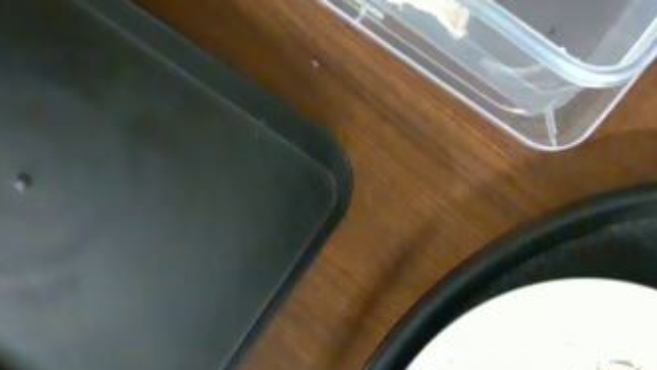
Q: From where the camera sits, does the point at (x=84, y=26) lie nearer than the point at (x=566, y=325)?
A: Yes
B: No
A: B
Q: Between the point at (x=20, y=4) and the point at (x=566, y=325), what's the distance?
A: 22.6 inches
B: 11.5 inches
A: B
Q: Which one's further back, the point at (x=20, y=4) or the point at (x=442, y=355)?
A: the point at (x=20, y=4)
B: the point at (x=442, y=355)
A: A
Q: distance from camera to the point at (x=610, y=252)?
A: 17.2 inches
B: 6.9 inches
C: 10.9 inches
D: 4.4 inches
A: C
